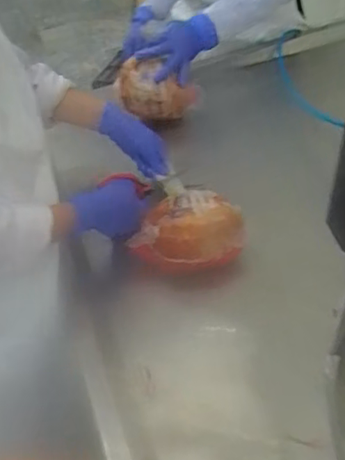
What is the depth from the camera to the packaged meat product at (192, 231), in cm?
79.7
